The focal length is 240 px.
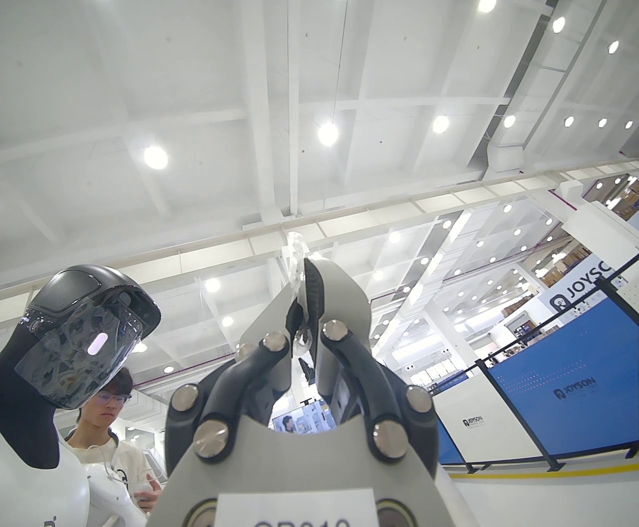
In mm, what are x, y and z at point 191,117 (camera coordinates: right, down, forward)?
(-1752, -2200, 3415)

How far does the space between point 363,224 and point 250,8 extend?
3491 millimetres

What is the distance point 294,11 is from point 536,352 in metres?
4.51

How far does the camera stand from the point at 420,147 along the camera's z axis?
15.356ft

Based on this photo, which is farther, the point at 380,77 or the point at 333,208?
the point at 333,208

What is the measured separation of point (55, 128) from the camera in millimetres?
3091

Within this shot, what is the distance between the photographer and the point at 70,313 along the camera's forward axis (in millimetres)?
348

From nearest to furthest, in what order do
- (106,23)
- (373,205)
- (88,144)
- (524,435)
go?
1. (524,435)
2. (106,23)
3. (88,144)
4. (373,205)

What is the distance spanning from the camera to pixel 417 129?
14.986 ft

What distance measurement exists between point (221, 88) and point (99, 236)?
3231mm

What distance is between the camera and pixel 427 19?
10.675ft

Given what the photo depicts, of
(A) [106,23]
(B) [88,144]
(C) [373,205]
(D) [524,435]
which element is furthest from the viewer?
(C) [373,205]

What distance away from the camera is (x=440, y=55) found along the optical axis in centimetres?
366.7

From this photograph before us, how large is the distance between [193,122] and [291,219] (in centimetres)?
212.1

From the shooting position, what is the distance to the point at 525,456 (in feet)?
6.04

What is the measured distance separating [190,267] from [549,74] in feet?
24.86

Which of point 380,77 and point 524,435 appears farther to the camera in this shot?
point 380,77

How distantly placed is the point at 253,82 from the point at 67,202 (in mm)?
3534

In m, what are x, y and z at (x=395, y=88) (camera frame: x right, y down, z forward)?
(1.448, -3.033, 3.888)

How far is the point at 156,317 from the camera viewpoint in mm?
476

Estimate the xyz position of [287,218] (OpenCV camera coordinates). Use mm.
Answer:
(-458, -895, 4637)

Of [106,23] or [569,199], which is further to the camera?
[569,199]

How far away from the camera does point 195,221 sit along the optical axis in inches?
171.60
